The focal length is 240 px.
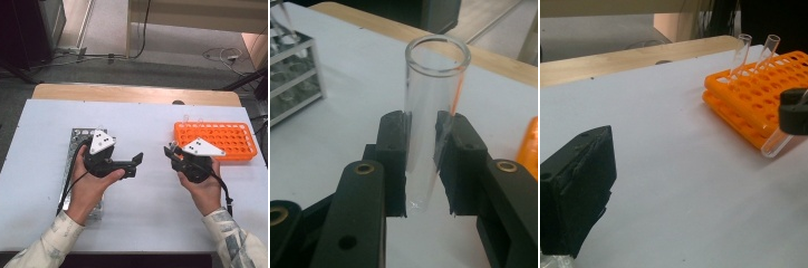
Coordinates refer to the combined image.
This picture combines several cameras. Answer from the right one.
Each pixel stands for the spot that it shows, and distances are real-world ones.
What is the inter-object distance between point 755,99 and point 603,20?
2.307 m

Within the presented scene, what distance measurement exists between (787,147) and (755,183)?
85 mm

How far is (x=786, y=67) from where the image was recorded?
0.380 meters

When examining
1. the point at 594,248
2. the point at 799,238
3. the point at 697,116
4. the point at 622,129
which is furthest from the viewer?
the point at 697,116

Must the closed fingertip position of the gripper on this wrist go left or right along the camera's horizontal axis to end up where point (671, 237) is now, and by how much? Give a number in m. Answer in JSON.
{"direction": "left", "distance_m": 0.022}

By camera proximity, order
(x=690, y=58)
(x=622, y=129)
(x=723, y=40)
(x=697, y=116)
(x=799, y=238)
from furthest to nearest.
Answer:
(x=723, y=40), (x=690, y=58), (x=697, y=116), (x=622, y=129), (x=799, y=238)

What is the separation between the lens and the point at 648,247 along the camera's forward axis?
0.207m

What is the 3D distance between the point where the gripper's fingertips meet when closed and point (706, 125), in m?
0.219

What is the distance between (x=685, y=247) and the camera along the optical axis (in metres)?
0.210

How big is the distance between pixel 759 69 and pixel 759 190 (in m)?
0.191

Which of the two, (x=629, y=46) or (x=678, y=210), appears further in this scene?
(x=629, y=46)

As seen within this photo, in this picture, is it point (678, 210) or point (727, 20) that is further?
point (727, 20)

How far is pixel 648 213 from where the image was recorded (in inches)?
9.02

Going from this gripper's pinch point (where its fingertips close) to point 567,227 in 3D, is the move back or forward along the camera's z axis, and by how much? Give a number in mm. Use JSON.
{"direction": "back", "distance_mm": 42}

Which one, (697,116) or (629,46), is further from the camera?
(629,46)

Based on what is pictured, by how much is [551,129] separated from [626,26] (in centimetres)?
218.4

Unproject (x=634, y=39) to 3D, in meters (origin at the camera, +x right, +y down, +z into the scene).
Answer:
(-0.325, -0.786, 2.050)

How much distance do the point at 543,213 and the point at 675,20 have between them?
2.017 metres

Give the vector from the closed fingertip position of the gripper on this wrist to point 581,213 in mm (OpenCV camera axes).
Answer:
(-47, 22, -35)

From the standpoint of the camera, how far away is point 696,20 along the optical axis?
1705 millimetres

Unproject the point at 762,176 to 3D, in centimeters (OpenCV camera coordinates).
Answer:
(10.4, 5.0, 27.4)

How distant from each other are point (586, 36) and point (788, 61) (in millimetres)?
1920

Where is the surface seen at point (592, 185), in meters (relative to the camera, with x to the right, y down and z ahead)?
(-0.026, 0.017, 0.081)

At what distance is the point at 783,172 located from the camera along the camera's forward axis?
11.11 inches

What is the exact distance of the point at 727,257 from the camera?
207 millimetres

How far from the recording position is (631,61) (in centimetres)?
46.5

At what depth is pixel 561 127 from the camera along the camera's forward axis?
0.294m
